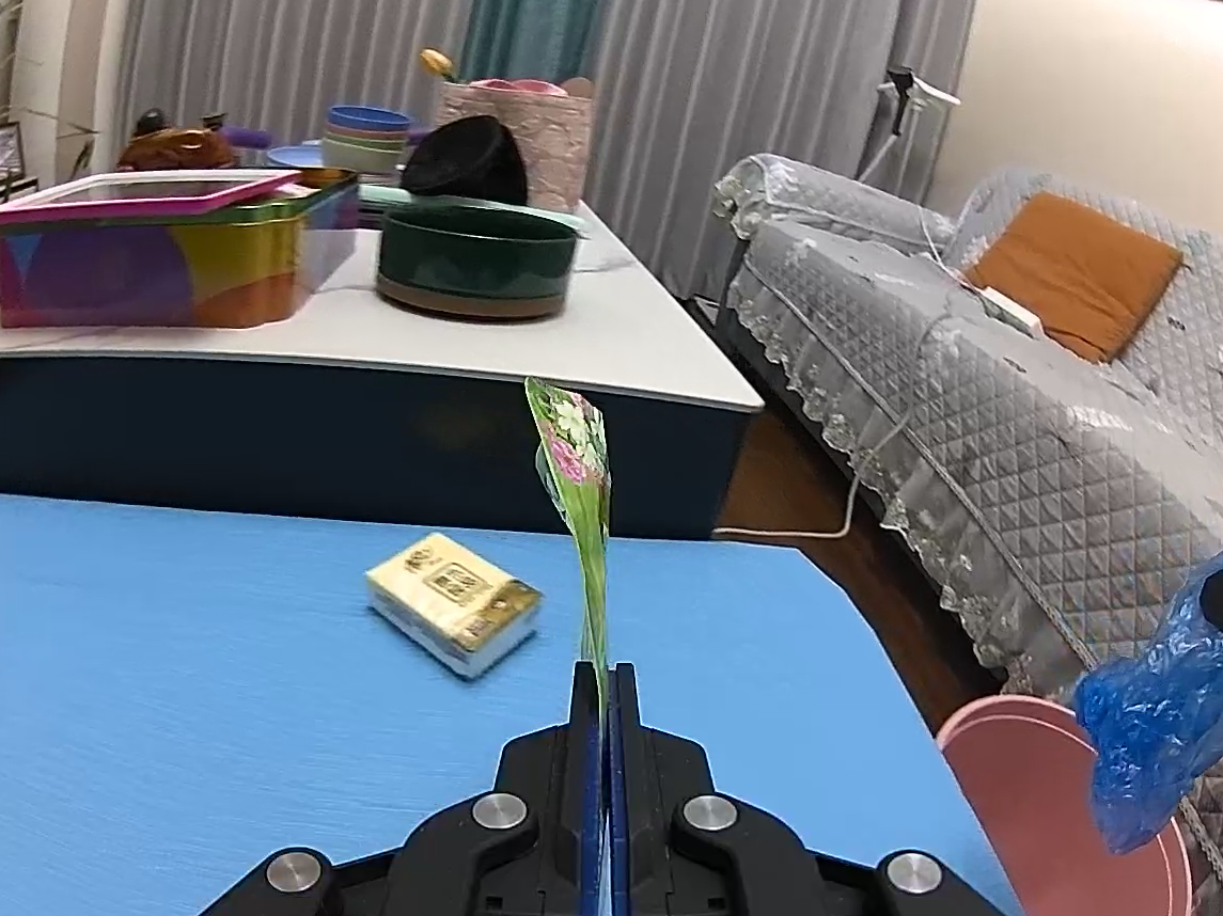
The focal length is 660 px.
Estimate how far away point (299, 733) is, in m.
0.248
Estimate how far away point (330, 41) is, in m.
1.508
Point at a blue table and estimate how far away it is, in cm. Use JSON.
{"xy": [71, 677], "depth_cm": 22.8}
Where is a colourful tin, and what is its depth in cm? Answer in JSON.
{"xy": [157, 258], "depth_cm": 29.8}
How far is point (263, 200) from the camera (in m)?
0.333
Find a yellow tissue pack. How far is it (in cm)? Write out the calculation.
Location: (457, 601)
Endpoints: (393, 555), (515, 647)
Apparent span = √((515 − 393)² + (647 − 555)²) = 153 px
True span ≈ 7.6 cm
Depth = focal length × true span / apparent span = 660 × 7.6 / 153 = 32.8 cm
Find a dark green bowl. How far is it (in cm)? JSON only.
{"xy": [479, 258], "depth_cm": 38.3}
